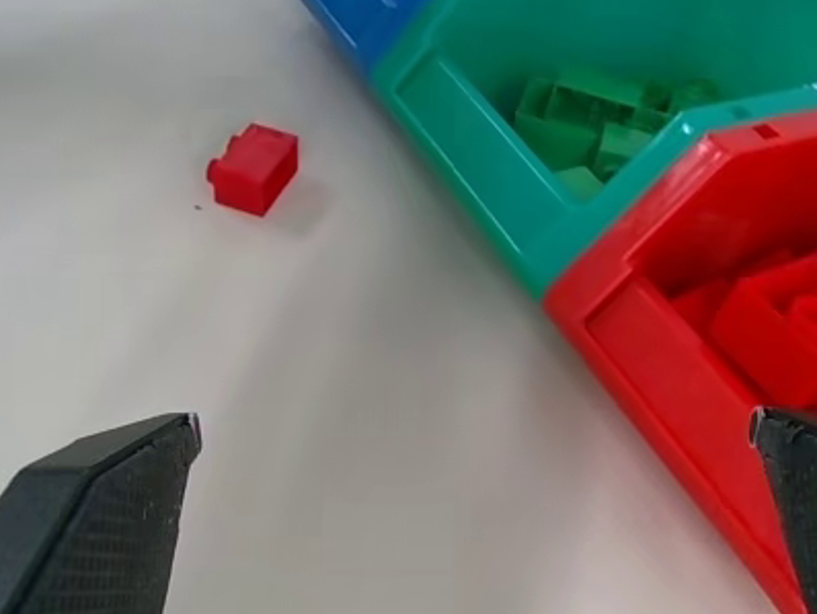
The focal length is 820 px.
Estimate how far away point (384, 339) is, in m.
0.260
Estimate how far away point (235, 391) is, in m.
0.240
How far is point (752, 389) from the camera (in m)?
0.205
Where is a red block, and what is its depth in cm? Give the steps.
Position in the image: (259, 165)
Edges: (228, 146), (281, 188)
Apparent span = √((281 - 228)² + (188 - 146)²) = 68 px
Physical span ≈ 2.3 cm
Distance from the camera = focal length × physical span / apparent span = 820 × 2.3 / 68 = 27.7 cm
